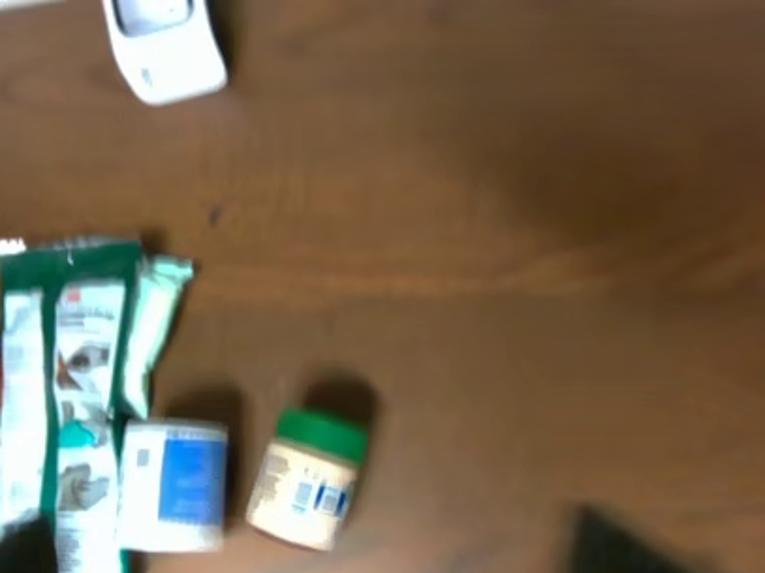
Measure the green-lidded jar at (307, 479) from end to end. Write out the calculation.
Real size: about 8.4 cm
Endpoints: (287, 541), (329, 416)
Size in the image = sqrt((329 - 287)^2 + (541 - 416)^2) = 132 px
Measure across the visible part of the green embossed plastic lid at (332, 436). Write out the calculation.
Real size: about 6.1 cm
Endpoints: (281, 418), (366, 449)
Size in the image = sqrt((366 - 281)^2 + (449 - 418)^2) = 90 px
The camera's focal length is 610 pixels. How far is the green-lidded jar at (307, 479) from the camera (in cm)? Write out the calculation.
Distance = focal length * real size / size in the image = 610 * 8.4 / 132 = 38.8 cm
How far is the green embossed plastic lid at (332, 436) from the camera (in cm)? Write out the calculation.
Distance = focal length * real size / size in the image = 610 * 6.1 / 90 = 41.3 cm
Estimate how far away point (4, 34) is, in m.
0.633
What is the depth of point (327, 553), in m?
0.447
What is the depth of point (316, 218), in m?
0.508
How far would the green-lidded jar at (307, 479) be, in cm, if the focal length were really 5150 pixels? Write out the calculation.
Distance = focal length * real size / size in the image = 5150 * 8.4 / 132 = 327.7 cm
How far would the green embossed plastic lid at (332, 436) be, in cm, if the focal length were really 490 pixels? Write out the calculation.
Distance = focal length * real size / size in the image = 490 * 6.1 / 90 = 33.2 cm
